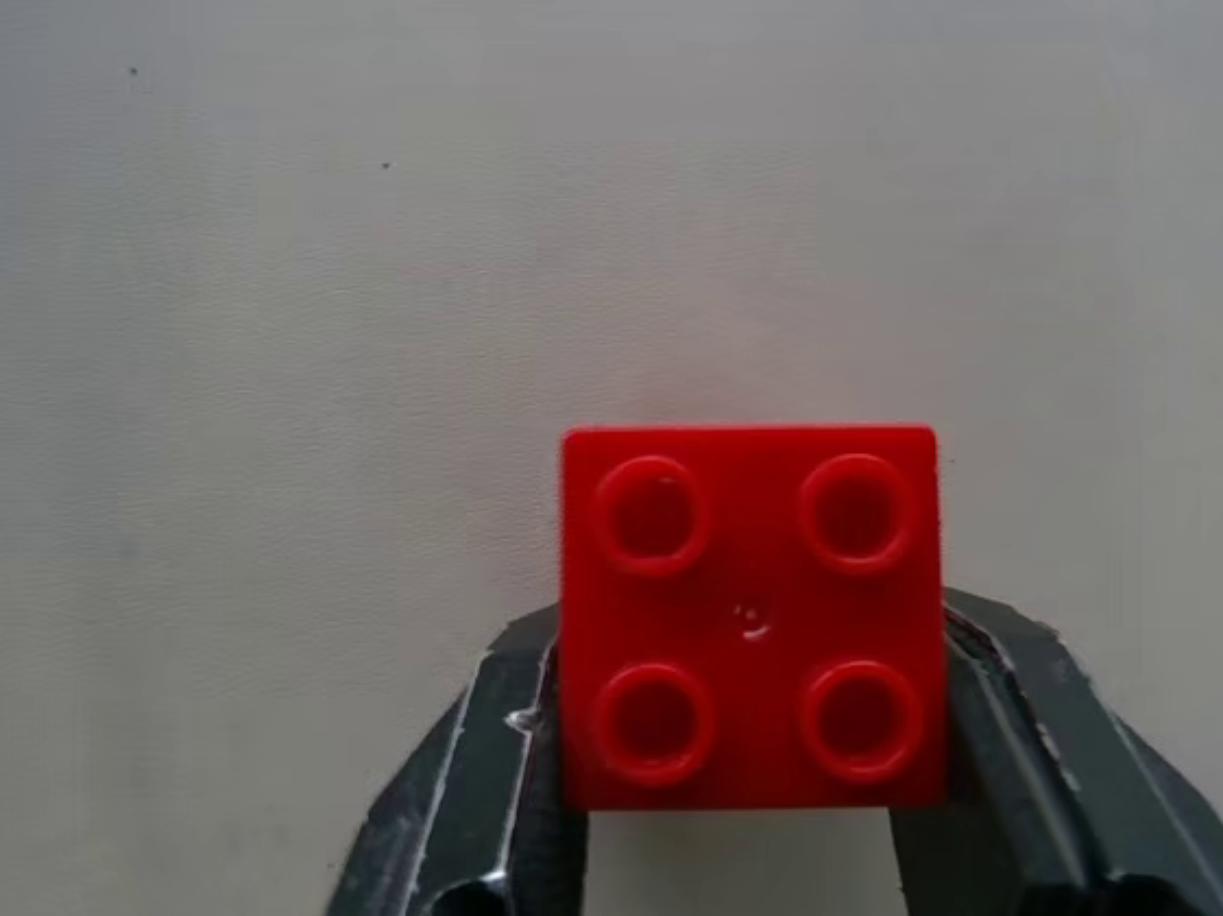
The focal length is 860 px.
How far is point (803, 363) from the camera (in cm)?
10.7
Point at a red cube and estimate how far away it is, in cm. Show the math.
Position in the image: (755, 659)
Endpoints: (561, 617), (942, 617)
Size in pixels = 942 − 561 = 381 px
Physical size ≈ 3.2 cm
Depth = focal length × physical size ÷ size in pixels = 860 × 3.2 ÷ 381 = 7.2 cm
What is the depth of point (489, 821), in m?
0.061
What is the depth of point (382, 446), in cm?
10.4
